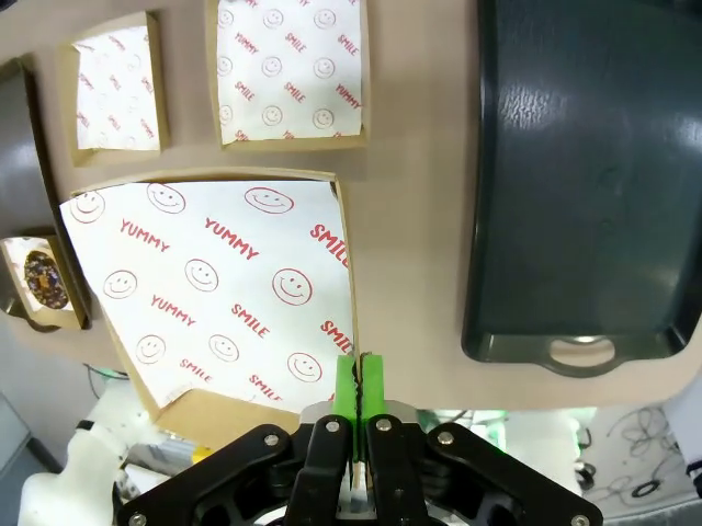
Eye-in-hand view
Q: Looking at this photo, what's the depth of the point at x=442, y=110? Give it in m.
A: 0.302 m.
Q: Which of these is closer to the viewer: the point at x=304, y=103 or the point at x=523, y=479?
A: The point at x=523, y=479.
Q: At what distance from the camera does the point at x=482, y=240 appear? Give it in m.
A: 0.344 m.
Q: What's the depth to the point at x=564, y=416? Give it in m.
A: 0.593 m.
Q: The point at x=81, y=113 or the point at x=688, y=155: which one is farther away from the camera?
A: The point at x=81, y=113.
